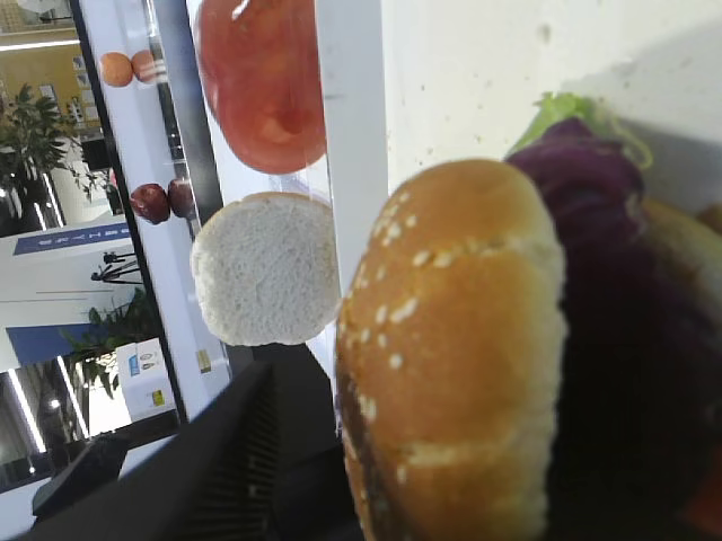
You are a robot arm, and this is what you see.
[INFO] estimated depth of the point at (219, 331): 0.3 m
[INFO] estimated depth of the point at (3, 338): 3.6 m
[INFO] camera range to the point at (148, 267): 1.4 m
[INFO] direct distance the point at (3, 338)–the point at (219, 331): 4.1 m
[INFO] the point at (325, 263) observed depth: 0.3 m
